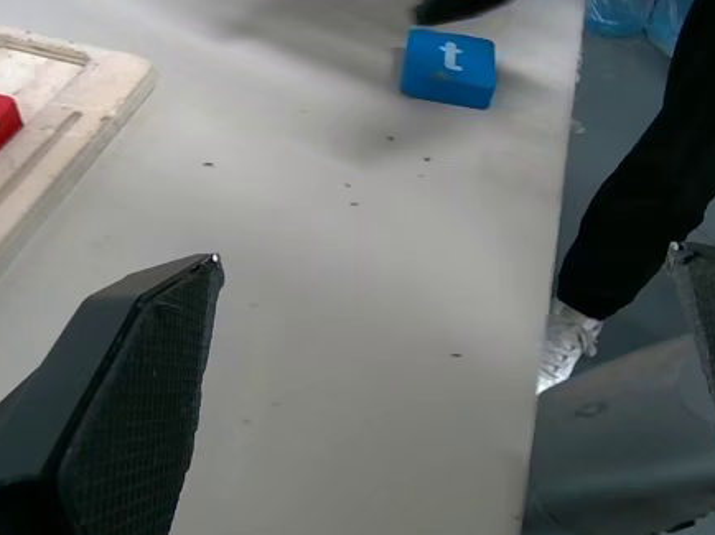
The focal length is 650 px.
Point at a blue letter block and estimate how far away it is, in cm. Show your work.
Pixel: (450, 69)
Endpoints: (404, 61), (495, 76)
Span in the image = sqrt((495 - 404)^2 + (76 - 61)^2) = 92 px
Actual span: about 3.0 cm
Distance = focal length * actual span / span in the image = 650 * 3.0 / 92 = 21.2 cm
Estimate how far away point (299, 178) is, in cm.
18.1
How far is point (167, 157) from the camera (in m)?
0.179
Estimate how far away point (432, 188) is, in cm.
18.7
